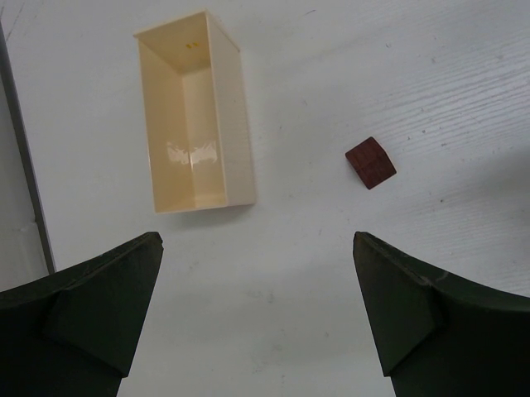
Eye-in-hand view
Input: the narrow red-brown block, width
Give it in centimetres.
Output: 3.0
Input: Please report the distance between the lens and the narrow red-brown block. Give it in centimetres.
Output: 28.2
